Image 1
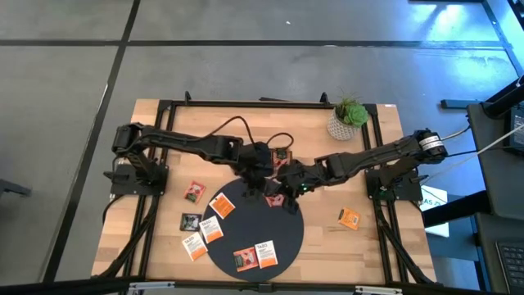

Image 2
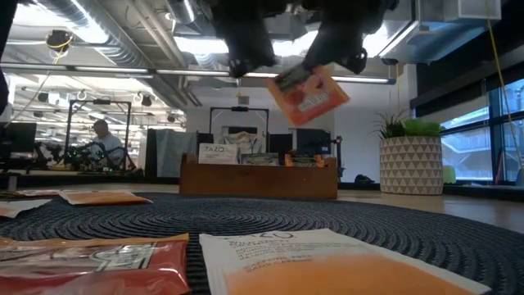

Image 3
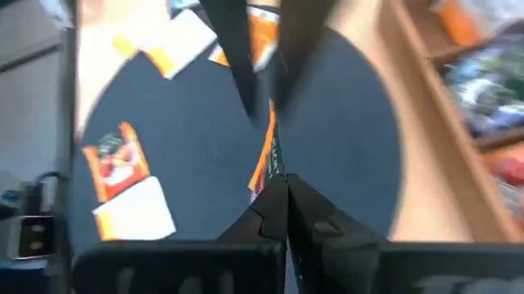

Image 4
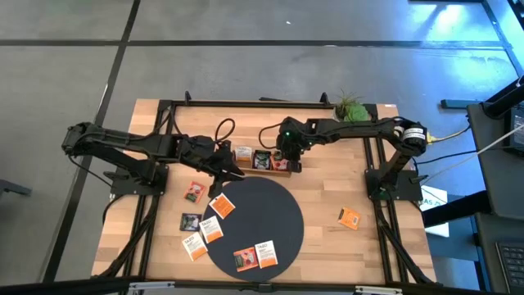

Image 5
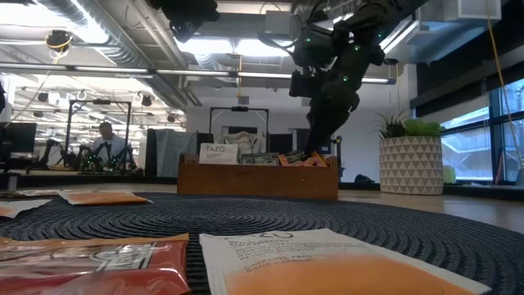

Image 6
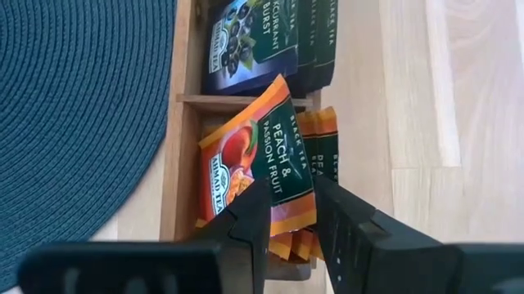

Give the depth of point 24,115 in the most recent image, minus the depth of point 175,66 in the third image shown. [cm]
-15.3 cm.

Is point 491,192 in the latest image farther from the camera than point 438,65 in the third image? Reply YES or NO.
NO.

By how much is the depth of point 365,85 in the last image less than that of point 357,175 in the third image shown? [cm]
6.3 cm.

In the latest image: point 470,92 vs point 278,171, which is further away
Point 470,92.

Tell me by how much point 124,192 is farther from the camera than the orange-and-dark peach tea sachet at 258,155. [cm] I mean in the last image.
5.6 cm.

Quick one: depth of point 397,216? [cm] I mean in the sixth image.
16.9 cm.

